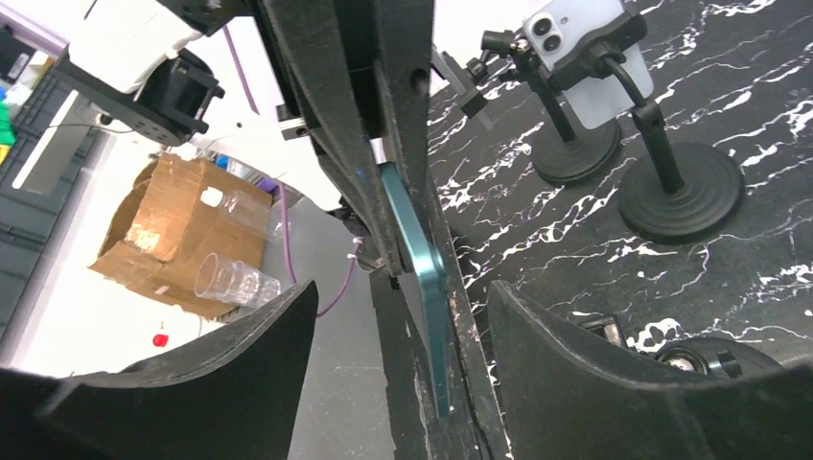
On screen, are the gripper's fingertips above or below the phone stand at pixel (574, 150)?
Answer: below
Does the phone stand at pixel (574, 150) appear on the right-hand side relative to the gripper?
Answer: yes
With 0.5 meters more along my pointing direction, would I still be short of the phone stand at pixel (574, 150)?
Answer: no
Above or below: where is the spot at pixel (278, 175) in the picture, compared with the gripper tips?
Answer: above
